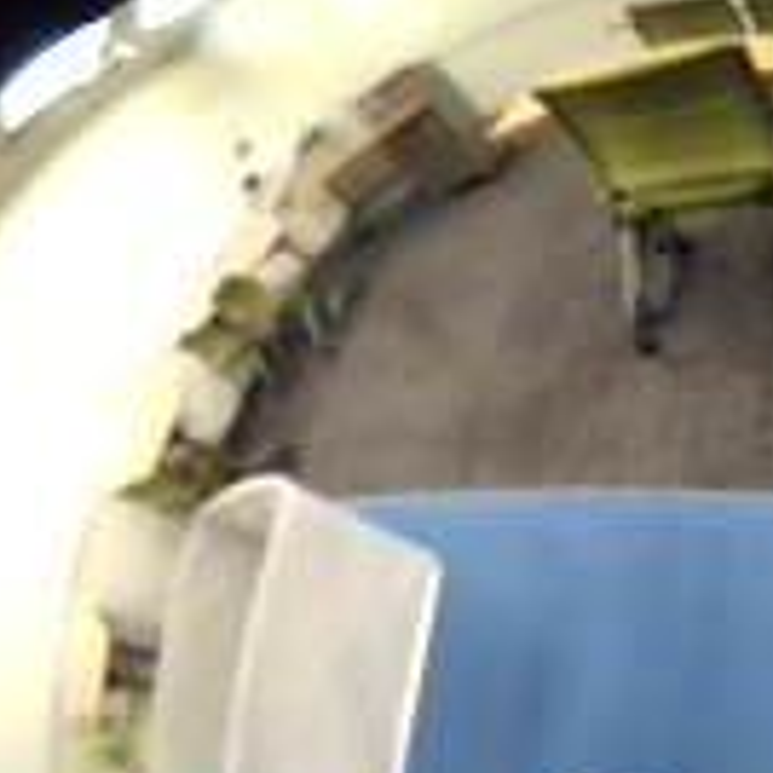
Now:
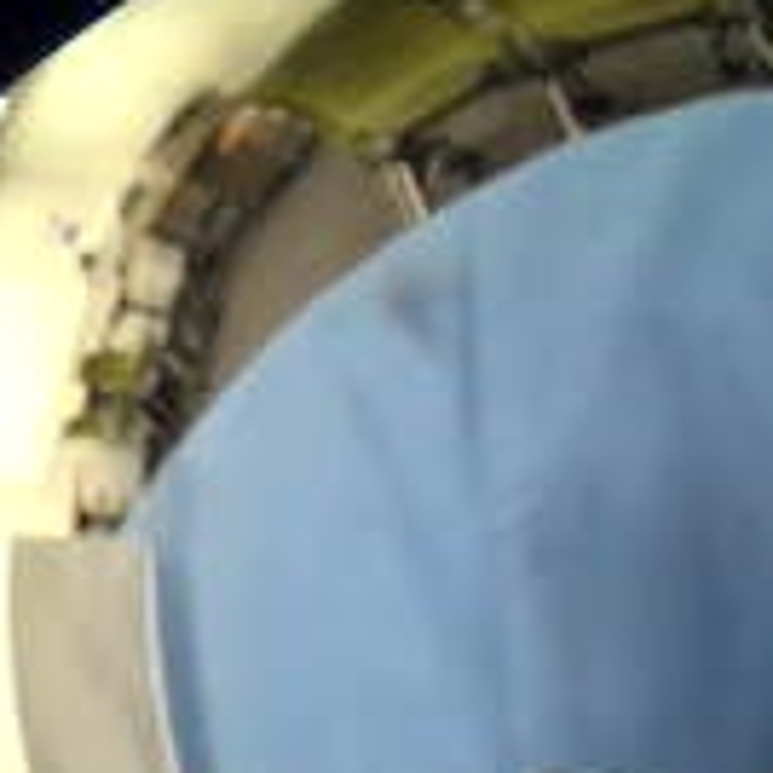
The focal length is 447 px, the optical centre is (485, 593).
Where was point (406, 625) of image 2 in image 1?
out of view
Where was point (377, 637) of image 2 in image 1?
out of view
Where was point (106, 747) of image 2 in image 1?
out of view
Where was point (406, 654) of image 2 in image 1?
out of view
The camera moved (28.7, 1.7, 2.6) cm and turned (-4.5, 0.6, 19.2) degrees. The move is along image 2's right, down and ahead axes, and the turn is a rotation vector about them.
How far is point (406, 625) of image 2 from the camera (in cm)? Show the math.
Same point in image 1: out of view, so can't triangulate
Estimated depth ≈ 18.2 cm
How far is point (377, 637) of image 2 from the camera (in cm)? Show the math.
Same point in image 1: out of view, so can't triangulate
Estimated depth ≈ 19.3 cm
